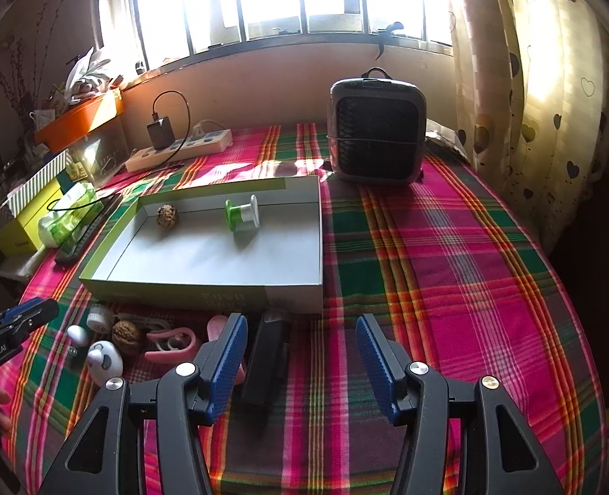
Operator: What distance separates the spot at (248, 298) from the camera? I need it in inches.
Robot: 6.8
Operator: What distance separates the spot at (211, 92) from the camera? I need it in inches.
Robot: 19.7
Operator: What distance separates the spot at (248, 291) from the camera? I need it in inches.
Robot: 6.6
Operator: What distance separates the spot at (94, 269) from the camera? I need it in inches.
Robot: 7.9
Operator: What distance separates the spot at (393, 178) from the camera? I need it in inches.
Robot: 11.3
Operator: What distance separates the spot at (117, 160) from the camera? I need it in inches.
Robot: 20.7
